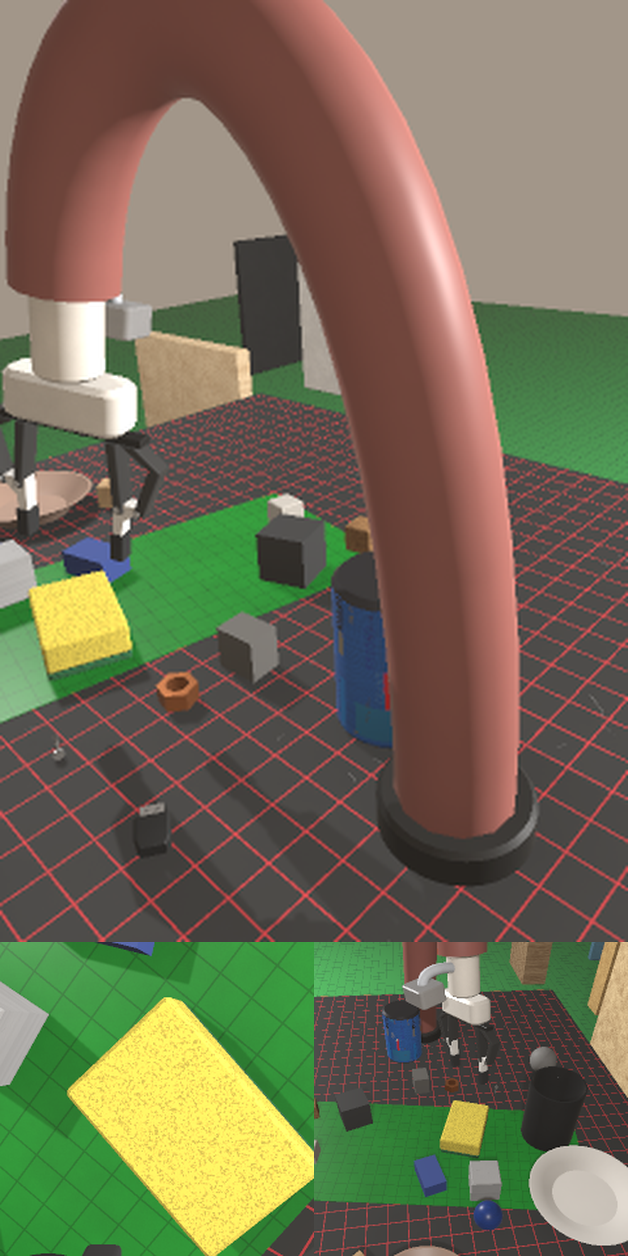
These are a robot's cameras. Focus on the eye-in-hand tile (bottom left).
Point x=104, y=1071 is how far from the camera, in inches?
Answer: approximately 8.8 in
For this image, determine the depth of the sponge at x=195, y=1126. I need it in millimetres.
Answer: approximately 216 mm
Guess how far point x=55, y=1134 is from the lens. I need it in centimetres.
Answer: approximately 26.7 cm
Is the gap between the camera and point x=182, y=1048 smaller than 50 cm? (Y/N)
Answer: Y
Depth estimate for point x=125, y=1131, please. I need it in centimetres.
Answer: approximately 22.4 cm
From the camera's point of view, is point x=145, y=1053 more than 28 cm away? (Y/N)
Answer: N
